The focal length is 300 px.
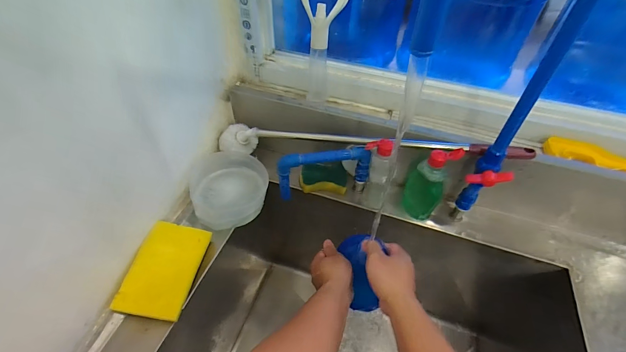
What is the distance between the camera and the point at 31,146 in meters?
0.29

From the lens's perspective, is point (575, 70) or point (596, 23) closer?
point (596, 23)

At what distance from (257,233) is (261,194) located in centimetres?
16.9

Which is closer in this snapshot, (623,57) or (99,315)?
(99,315)

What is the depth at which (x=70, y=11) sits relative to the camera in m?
0.33

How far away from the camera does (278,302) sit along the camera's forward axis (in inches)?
40.65

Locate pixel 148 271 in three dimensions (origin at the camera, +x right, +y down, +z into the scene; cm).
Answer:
(-25.3, 14.6, 46.4)

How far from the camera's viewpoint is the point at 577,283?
527 mm

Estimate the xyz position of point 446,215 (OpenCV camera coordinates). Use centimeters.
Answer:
(28.6, 8.4, 64.8)

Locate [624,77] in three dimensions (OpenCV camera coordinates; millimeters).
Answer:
(647, -204, 626)

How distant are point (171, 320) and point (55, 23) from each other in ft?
1.31

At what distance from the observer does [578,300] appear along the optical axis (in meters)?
0.51

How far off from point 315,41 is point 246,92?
17.3cm

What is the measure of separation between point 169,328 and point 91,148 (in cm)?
27.8

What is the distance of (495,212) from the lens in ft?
2.01

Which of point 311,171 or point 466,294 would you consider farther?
point 466,294

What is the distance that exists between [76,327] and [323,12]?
61.3 cm

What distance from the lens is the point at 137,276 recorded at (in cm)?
45.7

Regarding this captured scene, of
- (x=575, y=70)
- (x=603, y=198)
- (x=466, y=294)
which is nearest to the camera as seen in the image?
(x=603, y=198)

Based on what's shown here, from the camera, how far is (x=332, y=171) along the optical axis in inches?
25.82

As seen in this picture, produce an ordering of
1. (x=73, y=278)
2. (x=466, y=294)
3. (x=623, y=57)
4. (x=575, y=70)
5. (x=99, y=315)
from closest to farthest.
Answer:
(x=73, y=278) < (x=99, y=315) < (x=623, y=57) < (x=575, y=70) < (x=466, y=294)

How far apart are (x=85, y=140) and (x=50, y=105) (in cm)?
5.8

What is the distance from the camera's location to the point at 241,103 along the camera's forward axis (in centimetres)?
65.4
